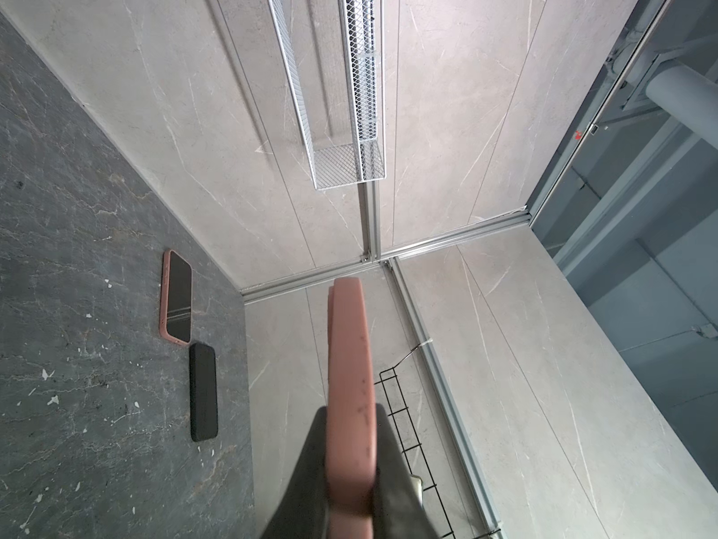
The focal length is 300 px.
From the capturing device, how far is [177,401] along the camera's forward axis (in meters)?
0.468

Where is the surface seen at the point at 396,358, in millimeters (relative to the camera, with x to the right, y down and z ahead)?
(101, 225, 836)

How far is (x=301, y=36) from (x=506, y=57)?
376 mm

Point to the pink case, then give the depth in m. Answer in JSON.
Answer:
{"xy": [350, 373], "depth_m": 0.080}

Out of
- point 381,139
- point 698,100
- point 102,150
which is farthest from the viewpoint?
point 698,100

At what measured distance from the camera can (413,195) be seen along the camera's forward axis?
792mm

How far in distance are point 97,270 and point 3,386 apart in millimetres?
154

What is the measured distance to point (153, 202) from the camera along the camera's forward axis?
0.523m

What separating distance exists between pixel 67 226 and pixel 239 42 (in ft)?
1.046

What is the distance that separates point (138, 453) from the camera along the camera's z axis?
1.203 ft

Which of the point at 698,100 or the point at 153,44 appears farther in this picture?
the point at 698,100

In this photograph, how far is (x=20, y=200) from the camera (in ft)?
0.943

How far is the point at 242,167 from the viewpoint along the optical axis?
0.584 meters

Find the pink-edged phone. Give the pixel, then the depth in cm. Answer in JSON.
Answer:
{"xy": [177, 297], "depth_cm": 51.4}

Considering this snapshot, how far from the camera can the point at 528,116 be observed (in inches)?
26.61

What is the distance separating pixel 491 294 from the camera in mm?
902

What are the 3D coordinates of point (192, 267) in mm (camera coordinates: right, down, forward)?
(-343, -5, 611)

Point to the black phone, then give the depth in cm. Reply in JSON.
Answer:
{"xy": [204, 392], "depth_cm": 53.0}

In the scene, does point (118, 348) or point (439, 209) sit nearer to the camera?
point (118, 348)
